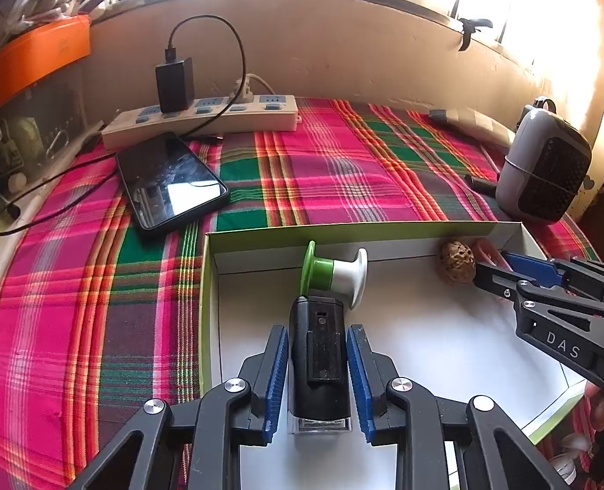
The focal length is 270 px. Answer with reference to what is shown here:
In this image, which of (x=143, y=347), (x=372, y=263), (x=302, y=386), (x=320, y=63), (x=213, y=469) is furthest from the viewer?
(x=320, y=63)

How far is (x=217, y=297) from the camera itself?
0.144 metres

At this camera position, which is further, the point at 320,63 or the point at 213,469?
the point at 320,63

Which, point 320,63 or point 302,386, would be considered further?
point 320,63

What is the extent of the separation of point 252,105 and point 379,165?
6.62 inches

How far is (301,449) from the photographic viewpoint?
98mm

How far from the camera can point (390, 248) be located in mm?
169

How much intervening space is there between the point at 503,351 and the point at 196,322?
196 mm

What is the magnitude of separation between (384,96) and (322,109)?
6.48 inches

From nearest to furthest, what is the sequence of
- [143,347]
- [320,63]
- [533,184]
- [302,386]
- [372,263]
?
[302,386]
[143,347]
[372,263]
[533,184]
[320,63]

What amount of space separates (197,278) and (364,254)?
0.099 metres

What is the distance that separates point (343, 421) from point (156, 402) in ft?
0.239

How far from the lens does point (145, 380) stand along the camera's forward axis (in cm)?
11.2

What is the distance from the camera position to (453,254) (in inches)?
6.15

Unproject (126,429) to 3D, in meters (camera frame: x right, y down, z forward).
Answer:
(-0.050, 0.050, 0.050)

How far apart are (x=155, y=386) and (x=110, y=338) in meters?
0.044

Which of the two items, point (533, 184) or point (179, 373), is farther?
point (533, 184)

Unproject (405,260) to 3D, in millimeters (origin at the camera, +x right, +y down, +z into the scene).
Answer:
(72, 10, 178)

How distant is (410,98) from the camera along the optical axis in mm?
448

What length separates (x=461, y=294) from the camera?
0.163 meters

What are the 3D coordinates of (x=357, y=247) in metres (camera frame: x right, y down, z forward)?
(0.033, 0.001, 0.163)

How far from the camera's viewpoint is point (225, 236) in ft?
0.455

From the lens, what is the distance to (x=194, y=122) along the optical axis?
0.276 m
